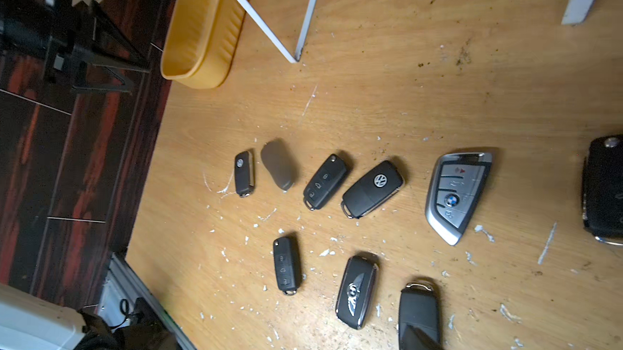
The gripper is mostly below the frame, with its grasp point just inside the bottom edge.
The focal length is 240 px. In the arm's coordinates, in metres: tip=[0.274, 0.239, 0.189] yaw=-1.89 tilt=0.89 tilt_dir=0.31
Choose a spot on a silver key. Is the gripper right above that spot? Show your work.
Silver key: at (455, 194)
Spot straight below the gripper: (393, 295)
Offset right in the image: about 0.061 m
Offset up in the image: about 0.086 m
Image right, in the arm's axes = (cos(yaw), sin(yaw)) = (cos(-1.89), sin(-1.89)) = (-0.314, -0.949)
Image up, in the arm's axes = (-sin(yaw), cos(yaw)) = (0.949, -0.314)
Move = offset right * image right + offset up * image up = 0.061 * (-0.314, -0.949) + 0.086 * (0.949, -0.314) = (0.062, -0.085) m
New position = tip + move = (0.274, 0.239) + (0.062, -0.085) = (0.336, 0.154) m
Length of the move = sqrt(0.062^2 + (-0.085)^2) = 0.105 m
Lined up (within 0.02 m)? 0.105 >= 0.02, so no
